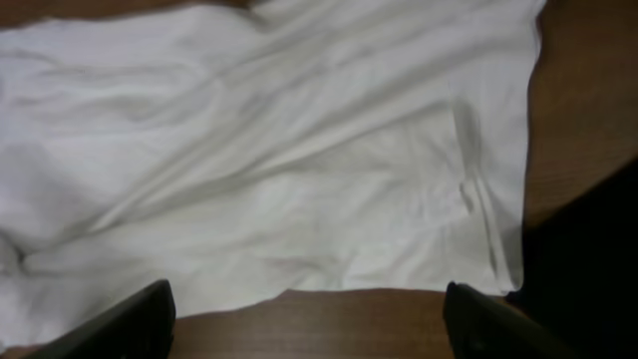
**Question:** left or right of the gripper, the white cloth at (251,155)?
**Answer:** Left

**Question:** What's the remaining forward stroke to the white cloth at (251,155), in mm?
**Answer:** 154mm

